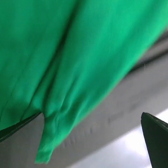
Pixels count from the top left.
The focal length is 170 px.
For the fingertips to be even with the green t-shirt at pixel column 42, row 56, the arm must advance 0.014 m.
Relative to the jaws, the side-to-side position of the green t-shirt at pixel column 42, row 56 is 0.032 m to the left.
